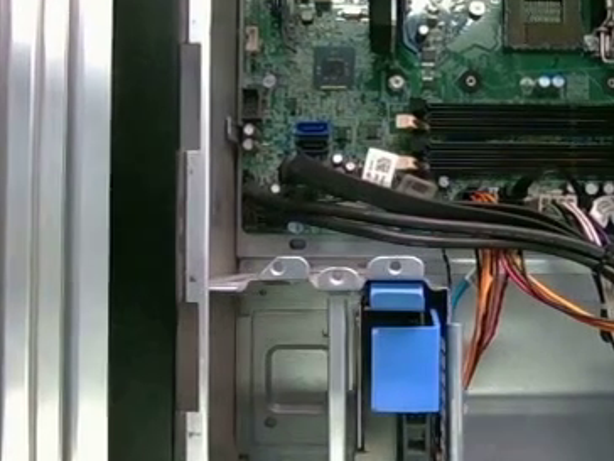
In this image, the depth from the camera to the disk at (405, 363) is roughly 20.3 cm.
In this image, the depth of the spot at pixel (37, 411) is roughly 38.0 cm.
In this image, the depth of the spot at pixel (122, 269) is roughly 19.6 cm.
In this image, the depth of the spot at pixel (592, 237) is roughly 28.7 cm.
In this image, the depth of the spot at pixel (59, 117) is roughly 38.4 cm.
